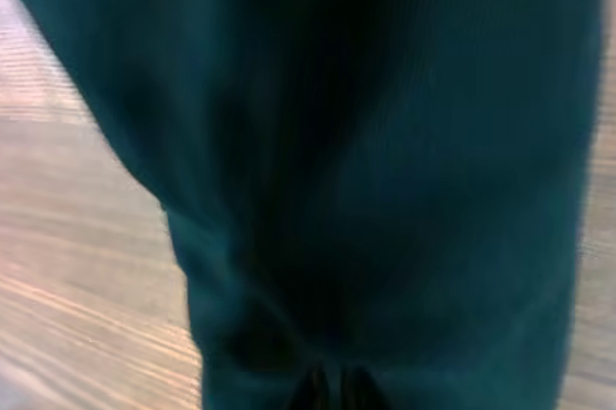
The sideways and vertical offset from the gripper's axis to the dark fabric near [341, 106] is 1 millimetre to the left and 42 millimetres up.
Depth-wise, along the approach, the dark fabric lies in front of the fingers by 78 millimetres.
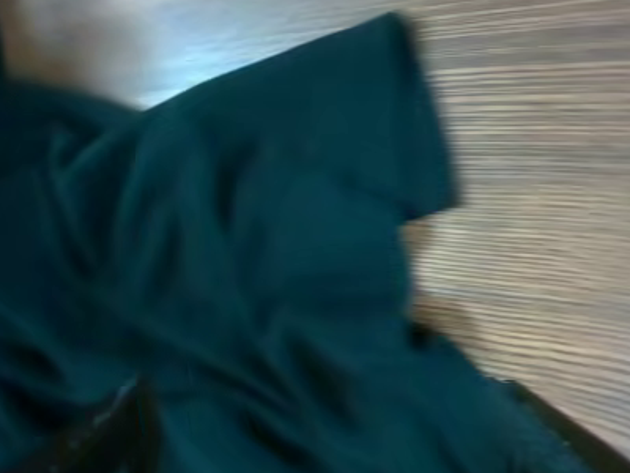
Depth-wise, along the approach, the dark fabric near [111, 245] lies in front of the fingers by 194 millimetres.
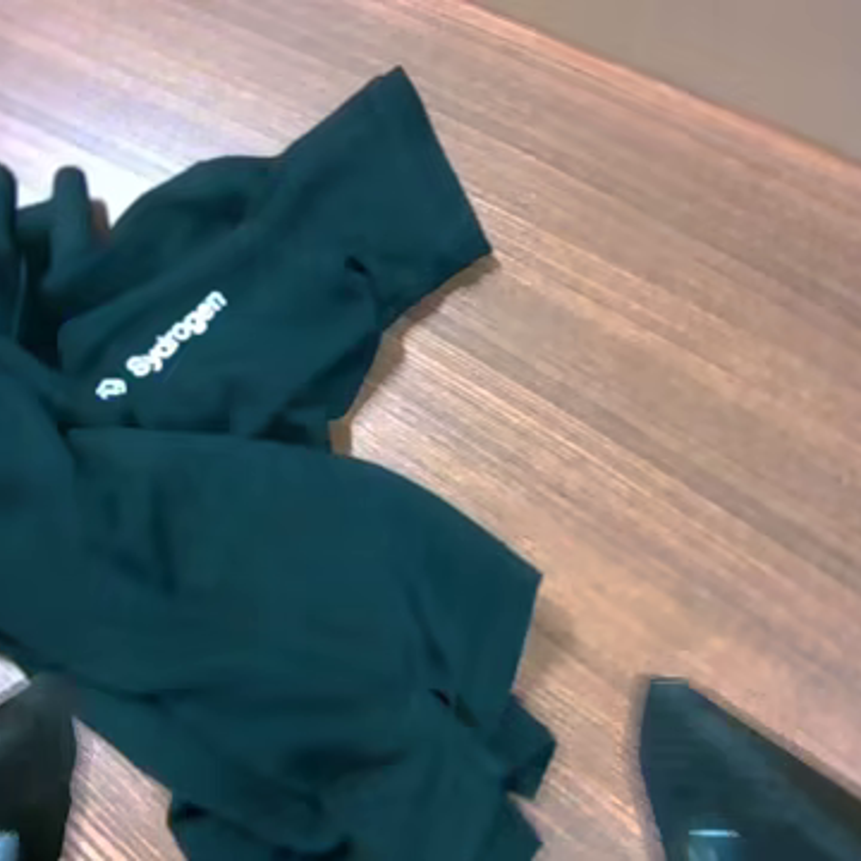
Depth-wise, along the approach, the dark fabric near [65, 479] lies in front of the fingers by 233 millimetres.
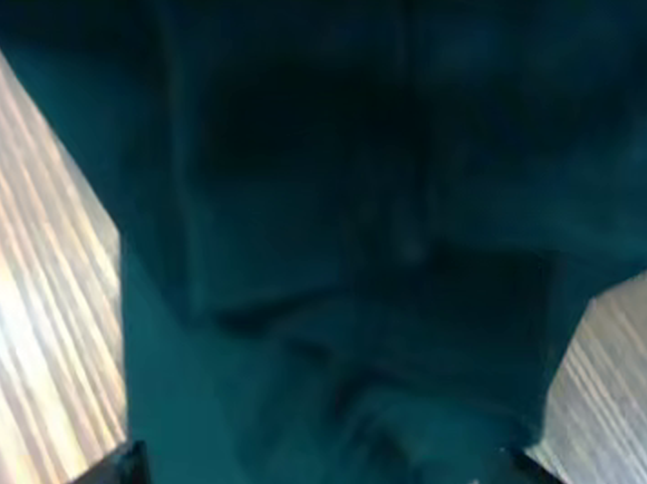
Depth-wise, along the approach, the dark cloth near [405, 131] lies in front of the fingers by 92 millimetres.
